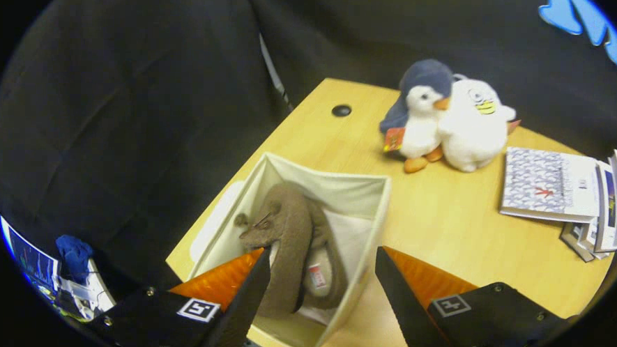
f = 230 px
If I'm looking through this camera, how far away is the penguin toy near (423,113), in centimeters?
31.1 centimeters
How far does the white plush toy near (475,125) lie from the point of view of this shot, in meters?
0.286 meters
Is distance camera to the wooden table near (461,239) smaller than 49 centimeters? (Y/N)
Y
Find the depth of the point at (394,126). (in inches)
14.2 inches
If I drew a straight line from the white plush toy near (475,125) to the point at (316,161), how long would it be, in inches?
13.4 inches
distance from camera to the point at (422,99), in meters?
0.287 meters
